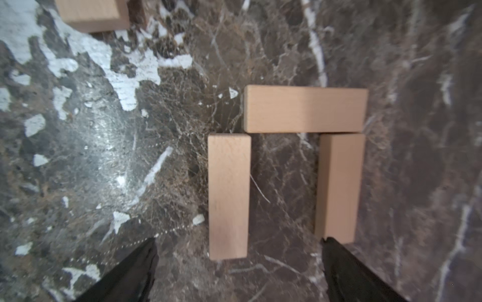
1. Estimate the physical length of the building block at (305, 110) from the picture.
~0.091 m
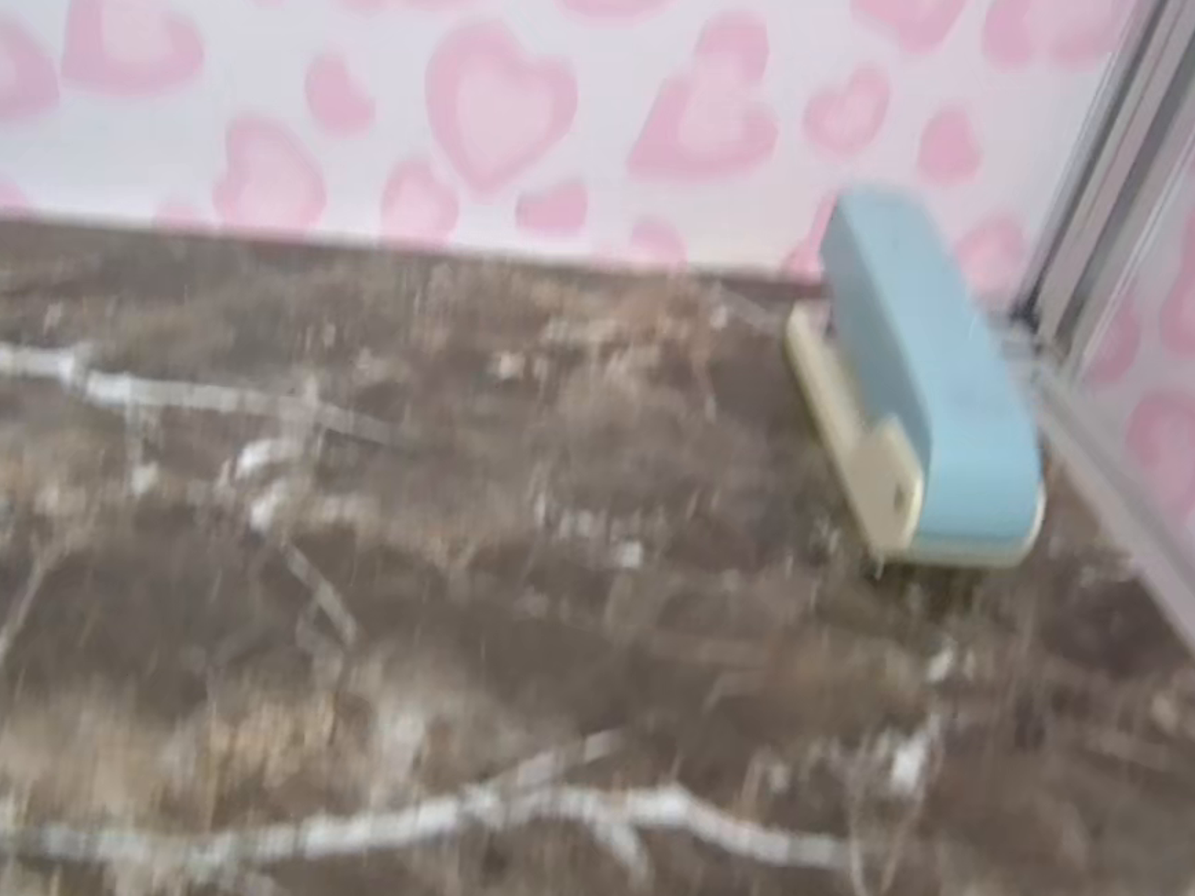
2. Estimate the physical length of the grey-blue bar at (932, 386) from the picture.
~0.142 m
